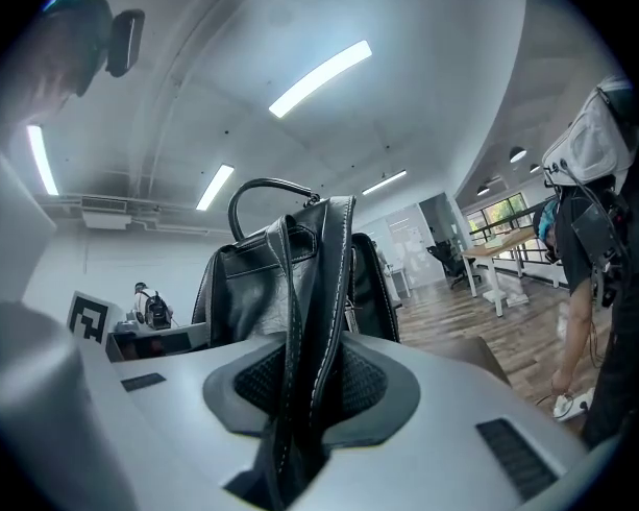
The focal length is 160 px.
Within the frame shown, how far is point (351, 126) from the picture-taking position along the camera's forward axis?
270.9cm

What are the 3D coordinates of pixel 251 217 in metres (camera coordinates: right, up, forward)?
(-2.071, 1.163, 4.514)

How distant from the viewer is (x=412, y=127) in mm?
2857

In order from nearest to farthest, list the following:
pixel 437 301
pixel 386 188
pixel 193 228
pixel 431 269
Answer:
pixel 437 301 → pixel 193 228 → pixel 431 269 → pixel 386 188

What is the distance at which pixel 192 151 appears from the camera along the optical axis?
6.704 feet

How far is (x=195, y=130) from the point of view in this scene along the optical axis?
5.632 ft

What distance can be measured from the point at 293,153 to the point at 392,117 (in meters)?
2.330

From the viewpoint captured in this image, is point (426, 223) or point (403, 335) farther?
point (426, 223)

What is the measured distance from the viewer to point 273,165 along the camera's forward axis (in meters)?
3.247

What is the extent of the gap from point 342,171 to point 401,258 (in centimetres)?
311.8

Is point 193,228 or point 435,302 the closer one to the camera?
point 435,302

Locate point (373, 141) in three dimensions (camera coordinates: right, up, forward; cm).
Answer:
(133.6, 278.2, 323.9)

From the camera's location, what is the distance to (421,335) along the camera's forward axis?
67.85 inches

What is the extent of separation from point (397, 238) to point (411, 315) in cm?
276.2

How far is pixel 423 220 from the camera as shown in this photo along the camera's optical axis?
421.9 centimetres

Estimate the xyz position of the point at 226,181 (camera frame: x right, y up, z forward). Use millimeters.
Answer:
(-2179, 1728, 3177)

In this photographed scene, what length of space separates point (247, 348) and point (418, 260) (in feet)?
16.758

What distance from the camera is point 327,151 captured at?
3316 millimetres

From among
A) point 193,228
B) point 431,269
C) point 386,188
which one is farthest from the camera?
point 386,188

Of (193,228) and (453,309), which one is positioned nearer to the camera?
(453,309)

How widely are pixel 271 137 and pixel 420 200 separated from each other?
4.452 meters

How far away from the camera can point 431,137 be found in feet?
10.422

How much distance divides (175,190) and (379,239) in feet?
18.868
